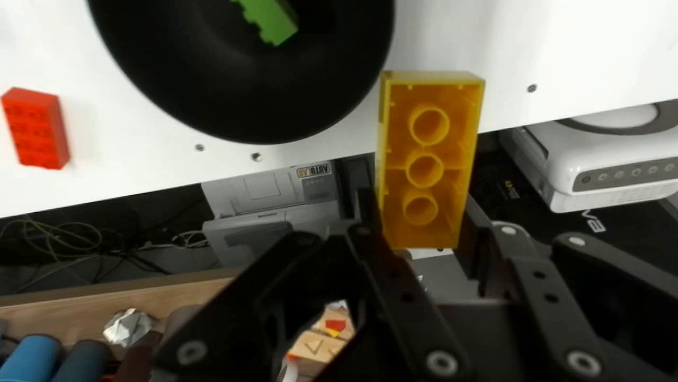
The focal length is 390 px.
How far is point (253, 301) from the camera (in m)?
0.093
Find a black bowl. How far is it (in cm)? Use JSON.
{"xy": [255, 92], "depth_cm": 29.7}
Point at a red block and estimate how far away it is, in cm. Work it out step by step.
Location: (32, 107)
Edge pixels: (28, 90), (43, 167)
Apparent span = sqrt((43 - 28)^2 + (167 - 90)^2) = 78 px
True span: about 6.4 cm
Distance from the camera = focal length * true span / apparent span = 390 * 6.4 / 78 = 32.0 cm
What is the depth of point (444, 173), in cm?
14.7
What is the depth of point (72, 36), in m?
0.287
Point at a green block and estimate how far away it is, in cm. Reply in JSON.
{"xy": [274, 32], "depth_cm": 25.6}
